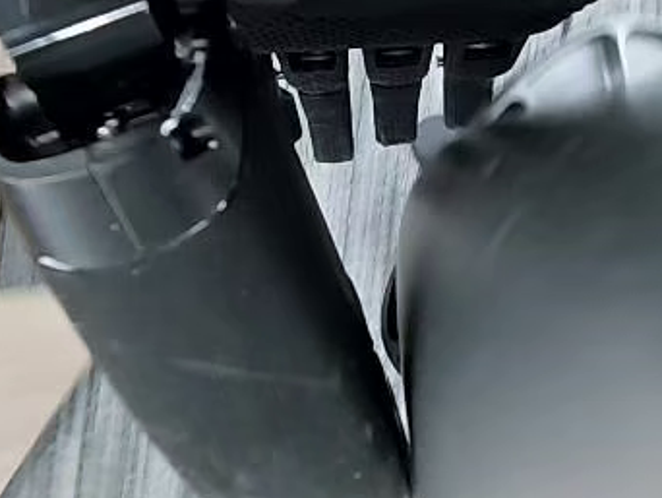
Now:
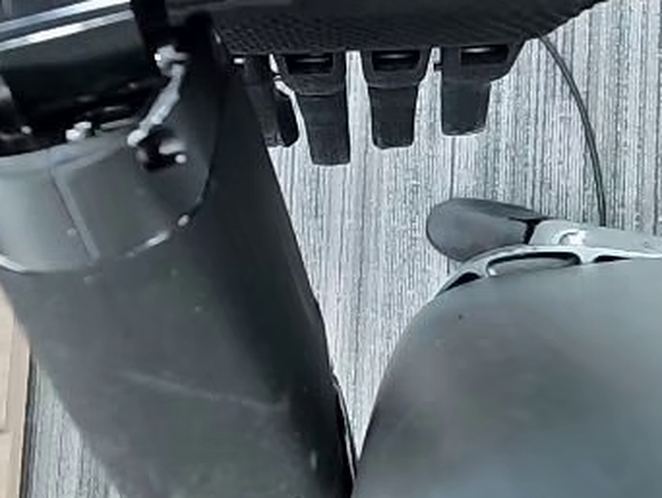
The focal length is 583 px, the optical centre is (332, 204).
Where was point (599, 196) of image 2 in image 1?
out of view
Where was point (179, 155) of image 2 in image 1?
moved
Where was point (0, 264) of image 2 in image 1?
on the gripper
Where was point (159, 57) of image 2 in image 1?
moved
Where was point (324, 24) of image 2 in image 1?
on the gripper
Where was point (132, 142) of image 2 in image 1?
moved
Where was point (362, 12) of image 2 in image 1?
on the gripper
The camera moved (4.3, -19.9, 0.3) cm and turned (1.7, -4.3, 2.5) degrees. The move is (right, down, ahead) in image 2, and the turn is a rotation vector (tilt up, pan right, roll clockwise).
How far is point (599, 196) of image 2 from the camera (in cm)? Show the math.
Match in image 1: out of view, so can't triangulate
Depth: about 55.5 cm
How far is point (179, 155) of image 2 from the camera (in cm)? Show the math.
Match in image 1: it moved, so can't triangulate
Depth: about 5.9 cm
